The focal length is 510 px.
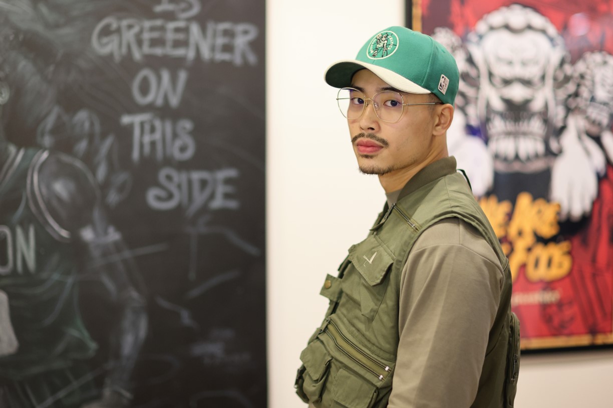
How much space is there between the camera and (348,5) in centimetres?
183

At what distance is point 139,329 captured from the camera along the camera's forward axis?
5.56ft

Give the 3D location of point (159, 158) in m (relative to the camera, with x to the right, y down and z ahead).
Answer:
(-0.49, -0.15, 1.70)

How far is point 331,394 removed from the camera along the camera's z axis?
974 mm

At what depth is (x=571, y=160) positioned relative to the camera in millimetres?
1977

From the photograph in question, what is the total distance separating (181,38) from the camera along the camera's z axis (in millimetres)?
1704

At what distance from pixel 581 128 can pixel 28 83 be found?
1.98m

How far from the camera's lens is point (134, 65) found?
1686mm

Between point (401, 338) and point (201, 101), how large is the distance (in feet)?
3.78

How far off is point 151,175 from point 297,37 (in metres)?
0.69

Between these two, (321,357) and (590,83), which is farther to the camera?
(590,83)

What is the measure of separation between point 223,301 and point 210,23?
36.8 inches

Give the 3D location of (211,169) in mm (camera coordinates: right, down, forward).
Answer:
(-319, -115, 1729)

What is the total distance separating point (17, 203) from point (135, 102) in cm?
49

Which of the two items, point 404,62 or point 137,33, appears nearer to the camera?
point 404,62

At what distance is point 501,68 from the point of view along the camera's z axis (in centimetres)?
192

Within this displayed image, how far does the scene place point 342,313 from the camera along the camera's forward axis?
1050 millimetres

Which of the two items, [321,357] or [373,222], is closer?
[321,357]

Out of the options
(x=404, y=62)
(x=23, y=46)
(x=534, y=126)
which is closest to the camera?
(x=404, y=62)

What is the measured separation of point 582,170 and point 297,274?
1.17 metres

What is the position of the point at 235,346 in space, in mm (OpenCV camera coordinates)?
(-241, 484, 1743)

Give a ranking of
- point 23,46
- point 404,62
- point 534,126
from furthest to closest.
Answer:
point 534,126 > point 23,46 > point 404,62

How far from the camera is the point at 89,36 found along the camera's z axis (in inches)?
65.2
